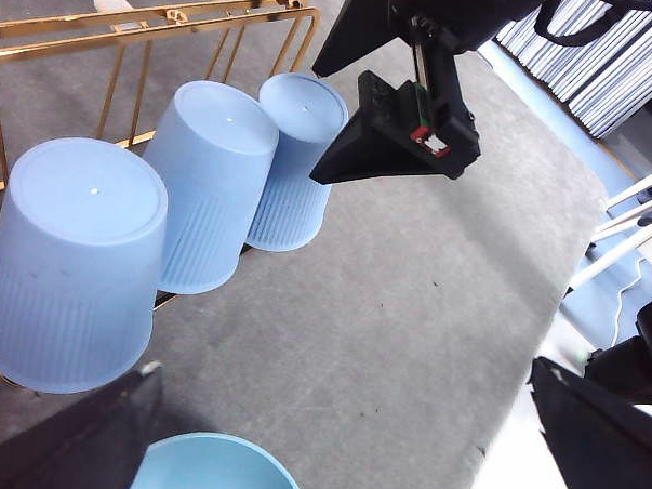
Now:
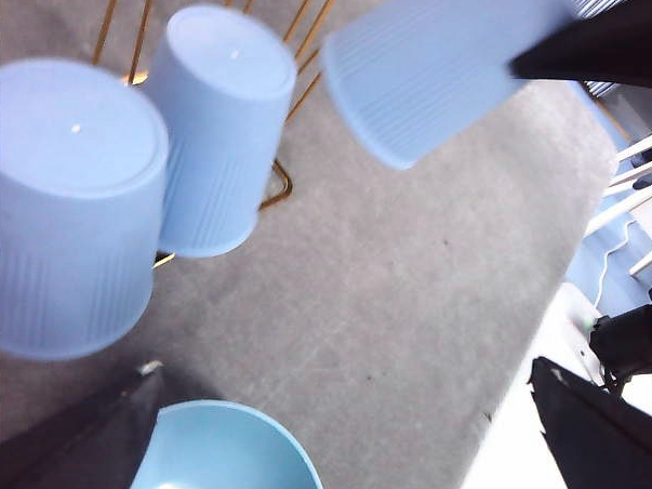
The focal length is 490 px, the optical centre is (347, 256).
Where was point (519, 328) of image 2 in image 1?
[511, 364]
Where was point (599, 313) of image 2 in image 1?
[593, 347]
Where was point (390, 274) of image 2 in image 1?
[381, 315]
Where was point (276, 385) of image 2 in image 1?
[271, 423]
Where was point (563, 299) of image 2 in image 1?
[556, 334]
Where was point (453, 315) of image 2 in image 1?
[444, 353]
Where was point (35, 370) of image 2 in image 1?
[51, 412]
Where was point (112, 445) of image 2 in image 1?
on the gripper
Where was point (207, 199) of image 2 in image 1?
[201, 253]
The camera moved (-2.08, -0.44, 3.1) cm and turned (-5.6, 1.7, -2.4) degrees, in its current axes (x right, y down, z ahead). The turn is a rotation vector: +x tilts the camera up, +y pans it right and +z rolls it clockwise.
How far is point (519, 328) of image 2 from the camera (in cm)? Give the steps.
Same point in image 1: (511, 364)
Lens distortion: small
Corrected for the turn = (511, 364) rotated by (5.6, -1.7, 2.4) degrees = (489, 320)
Shift in x = 489 - 519 = -30 px
Pixels from centre = 489 - 347 = 142 px
Depth = (focal length · move right - pixels from centre · move ahead) / shift = (490 · (-2.08) - 142 · 3.1) / (-30) = (-1019.2 - 440.2) / (-30) = -1459.4 / (-30) = 48.6 cm
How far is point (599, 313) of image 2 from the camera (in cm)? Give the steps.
Same point in image 1: (593, 347)
Lens distortion: small
Corrected for the turn = (593, 347) rotated by (5.6, -1.7, 2.4) degrees = (569, 307)
Shift in x = 569 - 599 = -30 px
Pixels from centre = 569 - 347 = 222 px
Depth = (focal length · move right - pixels from centre · move ahead) / shift = (490 · (-2.08) - 222 · 3.1) / (-30) = (-1019.2 - 688.2) / (-30) = -1707.4 / (-30) = 56.9 cm
